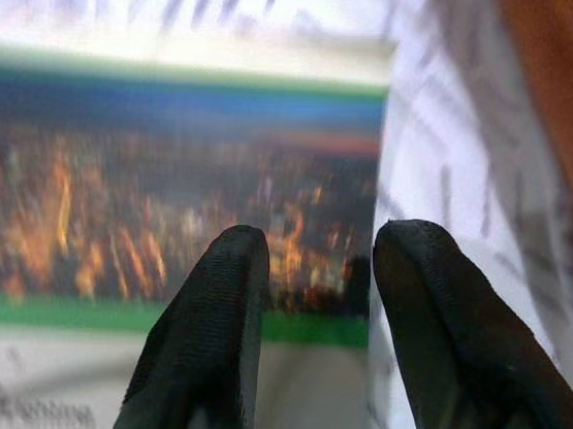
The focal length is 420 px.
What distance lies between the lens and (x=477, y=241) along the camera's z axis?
0.13 metres

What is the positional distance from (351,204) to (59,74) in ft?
0.33

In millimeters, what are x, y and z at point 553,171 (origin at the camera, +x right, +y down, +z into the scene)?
(91, -15, 139)

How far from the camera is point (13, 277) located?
4.58 inches

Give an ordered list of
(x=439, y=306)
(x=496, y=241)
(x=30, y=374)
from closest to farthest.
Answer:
(x=439, y=306), (x=30, y=374), (x=496, y=241)

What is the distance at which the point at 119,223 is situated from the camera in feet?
0.40

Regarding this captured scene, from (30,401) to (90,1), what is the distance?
12.1 centimetres

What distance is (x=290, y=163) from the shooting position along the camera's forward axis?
0.423 feet

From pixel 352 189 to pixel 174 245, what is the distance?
0.06 metres

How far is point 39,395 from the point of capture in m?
0.11

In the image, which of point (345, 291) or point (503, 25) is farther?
point (503, 25)

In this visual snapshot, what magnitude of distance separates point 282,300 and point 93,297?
53mm

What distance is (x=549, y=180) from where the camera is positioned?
13.8 cm

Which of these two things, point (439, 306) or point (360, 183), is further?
point (360, 183)

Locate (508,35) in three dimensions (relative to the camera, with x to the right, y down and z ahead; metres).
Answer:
(0.082, -0.066, 0.150)

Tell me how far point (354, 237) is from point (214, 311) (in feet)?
0.23

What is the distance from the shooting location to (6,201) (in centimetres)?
12.0

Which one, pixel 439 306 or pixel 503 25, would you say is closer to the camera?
pixel 439 306

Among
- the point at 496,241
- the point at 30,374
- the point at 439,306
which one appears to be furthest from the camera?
the point at 496,241

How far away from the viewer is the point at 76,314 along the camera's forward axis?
116 mm

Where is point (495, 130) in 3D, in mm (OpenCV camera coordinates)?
(71, -29, 140)

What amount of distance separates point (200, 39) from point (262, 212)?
0.06m

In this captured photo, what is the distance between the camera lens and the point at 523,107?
0.14 m
